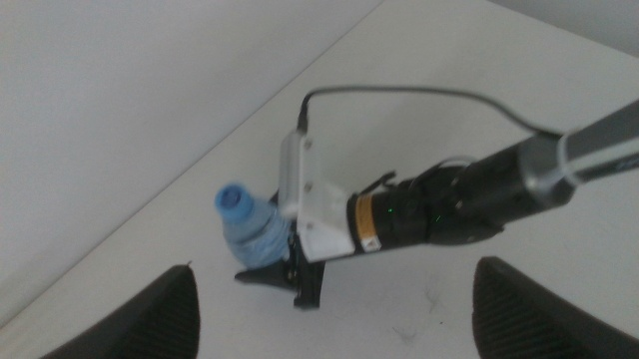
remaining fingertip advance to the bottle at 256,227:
27 centimeters
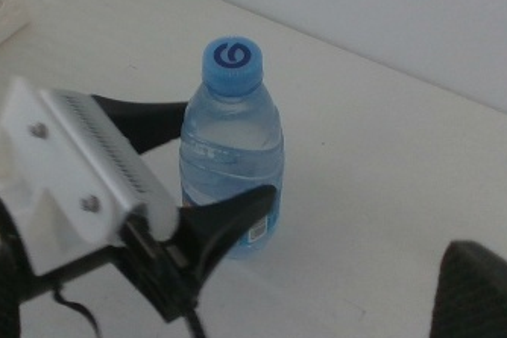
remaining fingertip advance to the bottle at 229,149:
24 centimeters
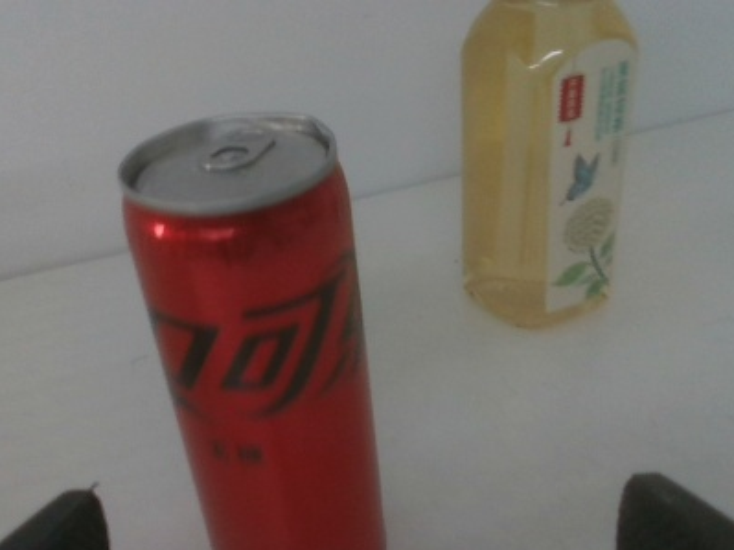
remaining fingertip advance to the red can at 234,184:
8 centimeters
